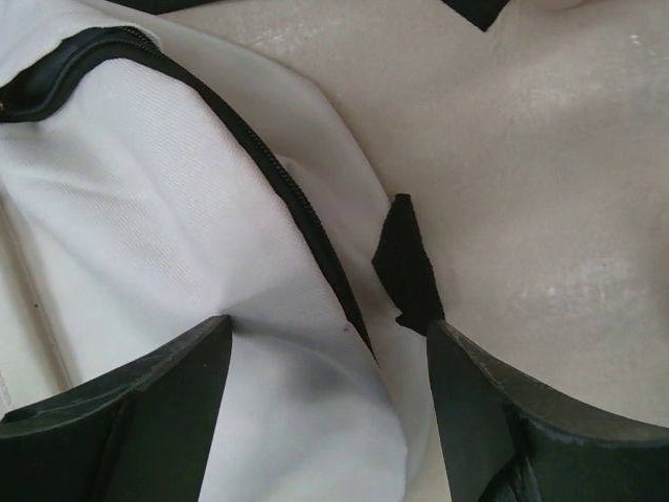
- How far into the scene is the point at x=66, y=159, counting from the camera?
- 192 mm
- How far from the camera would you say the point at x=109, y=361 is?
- 214 mm
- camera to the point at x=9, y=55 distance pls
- 200 mm
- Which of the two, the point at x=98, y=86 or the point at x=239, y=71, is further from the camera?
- the point at x=239, y=71
